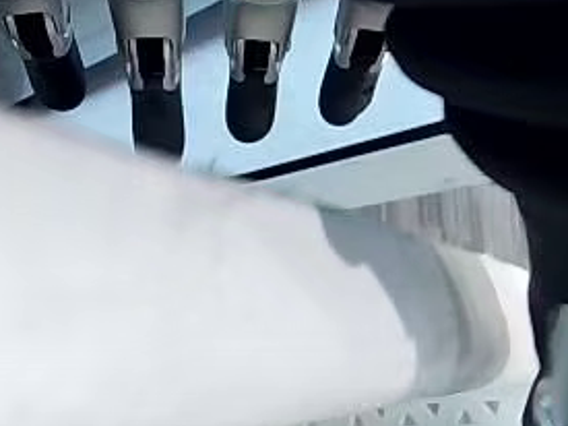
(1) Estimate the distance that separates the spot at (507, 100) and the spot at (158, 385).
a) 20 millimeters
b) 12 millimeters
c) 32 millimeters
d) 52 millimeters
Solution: d
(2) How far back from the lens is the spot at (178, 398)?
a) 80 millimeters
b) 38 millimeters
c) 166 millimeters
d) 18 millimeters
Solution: a
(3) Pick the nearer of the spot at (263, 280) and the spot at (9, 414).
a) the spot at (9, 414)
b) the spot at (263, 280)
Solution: a
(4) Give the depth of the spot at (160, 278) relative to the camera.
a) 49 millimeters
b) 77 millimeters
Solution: b
